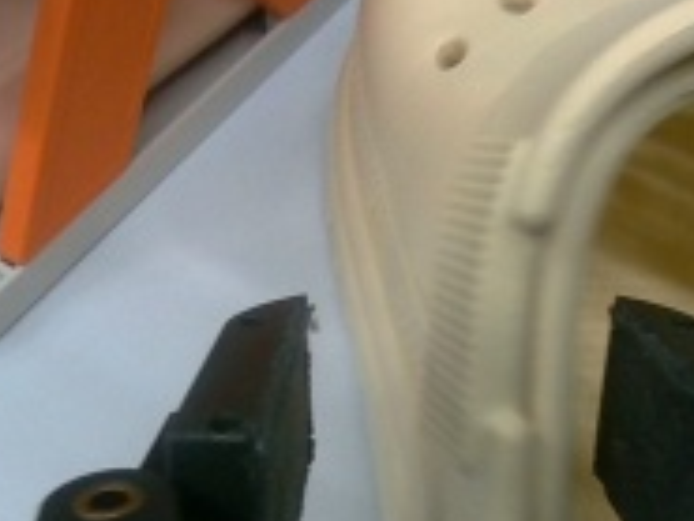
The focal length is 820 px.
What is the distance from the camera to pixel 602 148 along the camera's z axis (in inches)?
3.49

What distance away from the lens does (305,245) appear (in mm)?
203

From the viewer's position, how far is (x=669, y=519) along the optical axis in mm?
79

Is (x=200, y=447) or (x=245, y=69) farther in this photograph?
(x=245, y=69)

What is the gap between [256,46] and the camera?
23.3 cm

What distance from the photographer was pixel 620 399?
0.093 meters

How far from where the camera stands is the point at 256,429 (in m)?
0.073

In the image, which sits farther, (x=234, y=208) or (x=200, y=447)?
(x=234, y=208)

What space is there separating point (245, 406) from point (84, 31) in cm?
11.8

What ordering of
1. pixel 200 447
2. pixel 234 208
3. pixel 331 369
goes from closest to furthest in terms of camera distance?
pixel 200 447, pixel 331 369, pixel 234 208

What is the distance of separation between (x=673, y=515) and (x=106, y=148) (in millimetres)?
152

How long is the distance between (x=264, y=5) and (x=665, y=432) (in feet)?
0.600

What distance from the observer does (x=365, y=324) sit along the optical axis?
179 mm

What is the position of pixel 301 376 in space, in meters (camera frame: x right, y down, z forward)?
(-0.005, 0.014, 0.098)

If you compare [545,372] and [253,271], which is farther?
[253,271]

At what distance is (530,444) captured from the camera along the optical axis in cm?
8.5

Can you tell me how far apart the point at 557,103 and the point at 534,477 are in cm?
4.1

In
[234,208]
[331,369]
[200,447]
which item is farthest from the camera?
[234,208]

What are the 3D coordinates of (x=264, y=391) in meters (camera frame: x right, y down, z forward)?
(-0.008, 0.013, 0.081)

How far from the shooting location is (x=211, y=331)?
18.7cm

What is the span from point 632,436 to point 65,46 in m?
0.133

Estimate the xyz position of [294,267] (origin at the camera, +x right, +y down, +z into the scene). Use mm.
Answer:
(-12, 2, 199)

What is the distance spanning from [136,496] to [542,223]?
4.9cm
